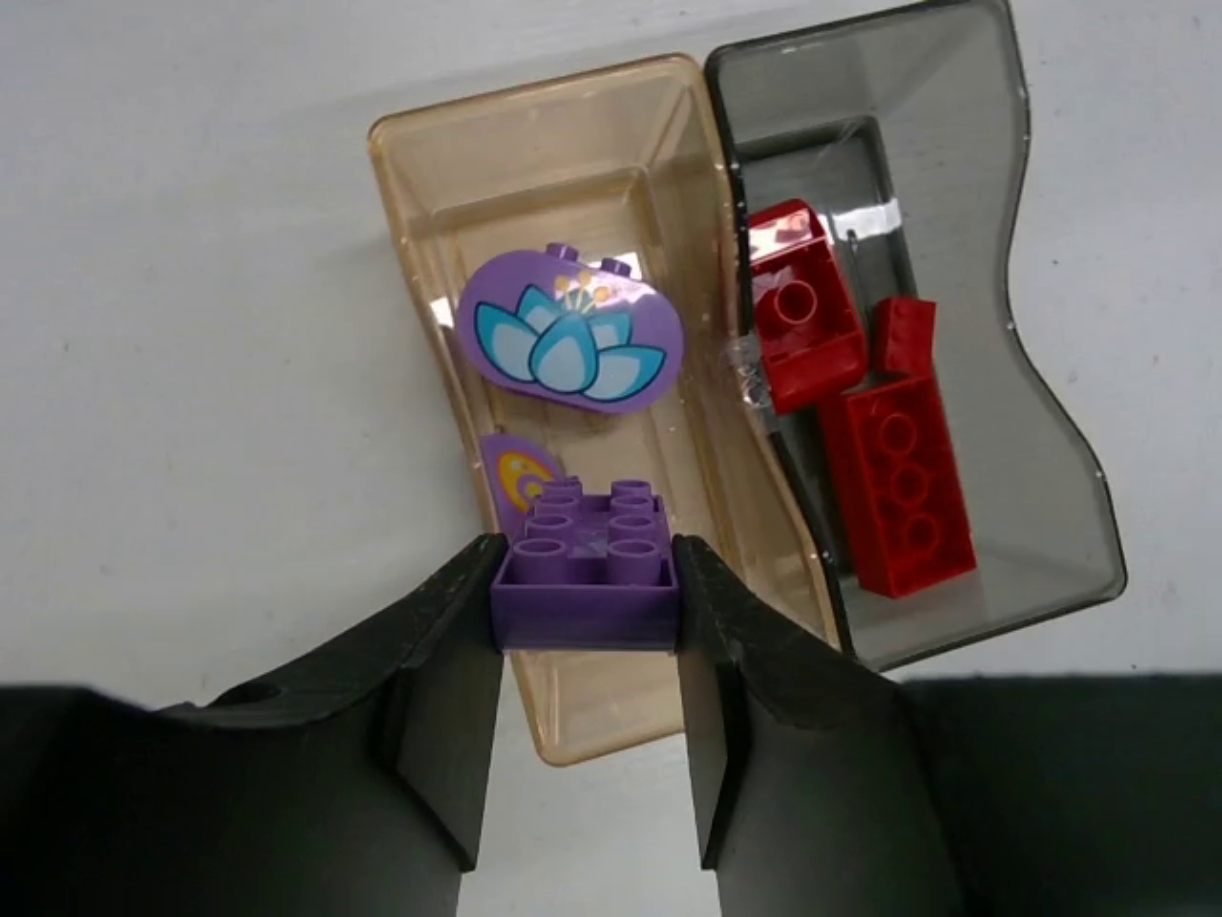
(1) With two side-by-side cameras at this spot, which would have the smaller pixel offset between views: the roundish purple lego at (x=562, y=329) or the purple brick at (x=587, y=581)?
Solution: the roundish purple lego
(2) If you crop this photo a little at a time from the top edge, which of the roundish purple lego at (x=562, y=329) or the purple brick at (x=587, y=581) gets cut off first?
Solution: the roundish purple lego
